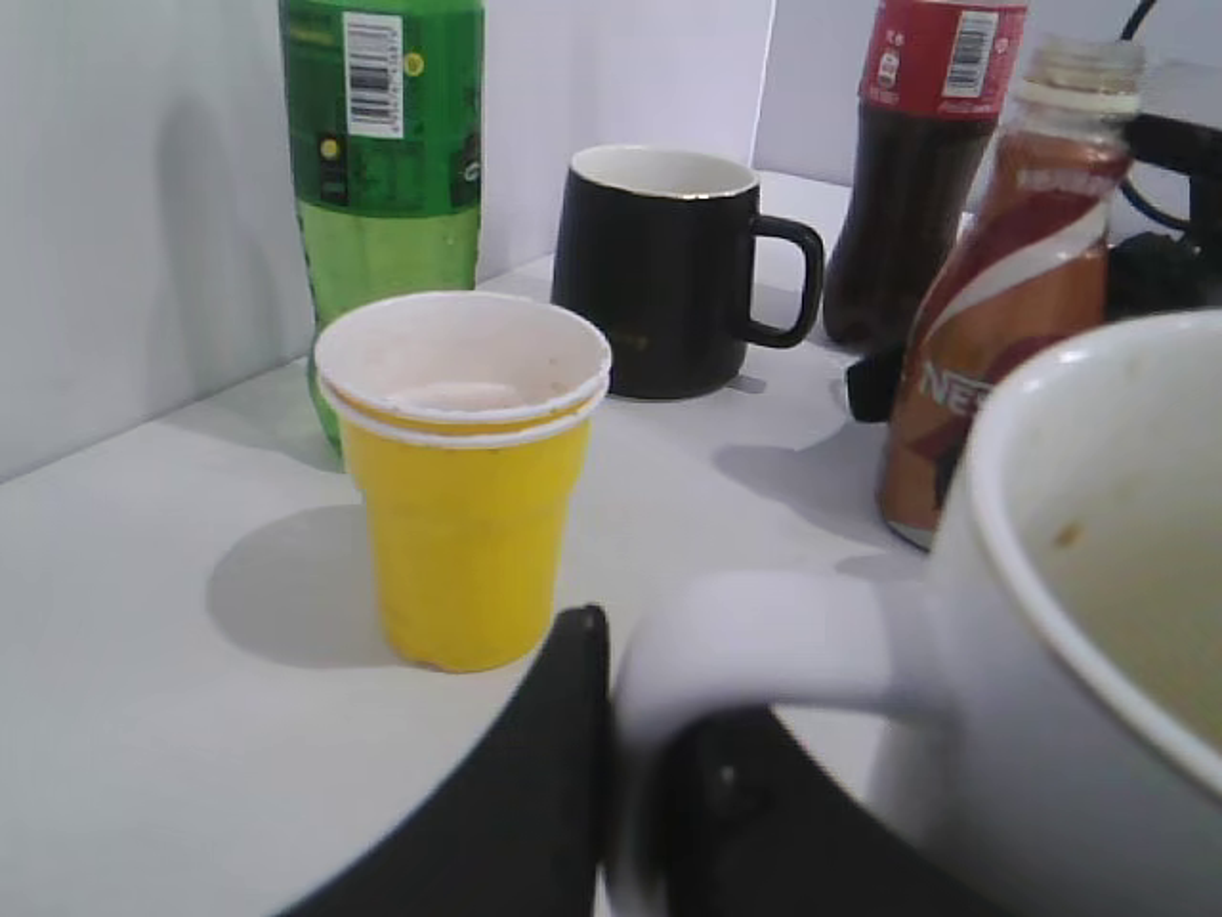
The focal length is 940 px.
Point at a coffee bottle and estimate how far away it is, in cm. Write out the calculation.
Location: (1020, 285)
Endpoints: (912, 539), (1129, 44)
Span in the image = √((1129 - 912)² + (539 - 44)²) = 540 px
Actual span ≈ 15.9 cm
Distance from the camera = focal length × actual span / span in the image = 940 × 15.9 / 540 = 27.7 cm
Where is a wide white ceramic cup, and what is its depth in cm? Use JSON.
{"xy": [1045, 682], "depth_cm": 6.9}
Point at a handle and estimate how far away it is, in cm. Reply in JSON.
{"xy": [770, 228], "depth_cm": 38.2}
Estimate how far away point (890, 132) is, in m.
0.411
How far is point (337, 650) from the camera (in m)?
0.252
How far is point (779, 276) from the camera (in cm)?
54.6
